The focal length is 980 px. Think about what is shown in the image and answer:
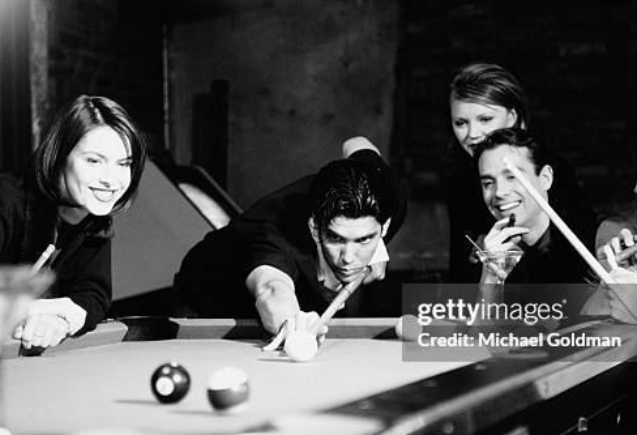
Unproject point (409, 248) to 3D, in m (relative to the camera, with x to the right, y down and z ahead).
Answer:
(0.47, 0.16, 5.12)

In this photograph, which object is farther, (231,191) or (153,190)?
(231,191)

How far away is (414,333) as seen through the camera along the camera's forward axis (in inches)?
84.1

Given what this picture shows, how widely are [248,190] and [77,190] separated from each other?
3035 mm

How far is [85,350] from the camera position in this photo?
2104 mm

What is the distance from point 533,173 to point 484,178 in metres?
0.16

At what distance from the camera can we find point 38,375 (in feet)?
5.58

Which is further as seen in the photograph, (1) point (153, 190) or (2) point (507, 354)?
(1) point (153, 190)

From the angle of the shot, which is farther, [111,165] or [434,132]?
[434,132]

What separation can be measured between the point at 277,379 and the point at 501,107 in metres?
1.71

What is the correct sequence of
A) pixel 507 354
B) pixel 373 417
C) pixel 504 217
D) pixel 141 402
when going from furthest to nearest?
pixel 504 217, pixel 507 354, pixel 141 402, pixel 373 417

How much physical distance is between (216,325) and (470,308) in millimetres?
645

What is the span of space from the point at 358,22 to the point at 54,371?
12.5 feet

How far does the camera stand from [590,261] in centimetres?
201

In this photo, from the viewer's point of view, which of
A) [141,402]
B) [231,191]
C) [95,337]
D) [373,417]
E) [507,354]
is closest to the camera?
[373,417]

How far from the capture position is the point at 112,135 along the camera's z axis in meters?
2.49

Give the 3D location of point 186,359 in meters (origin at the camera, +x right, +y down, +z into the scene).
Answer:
(-0.26, 0.28, 1.92)

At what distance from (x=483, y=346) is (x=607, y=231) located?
1117 millimetres

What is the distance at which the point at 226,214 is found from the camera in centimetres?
481

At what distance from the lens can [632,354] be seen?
6.45ft

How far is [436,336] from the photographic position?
2062 millimetres

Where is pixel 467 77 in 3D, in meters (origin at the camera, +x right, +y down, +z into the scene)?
(0.47, -0.44, 3.07)

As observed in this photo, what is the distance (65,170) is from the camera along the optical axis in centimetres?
246
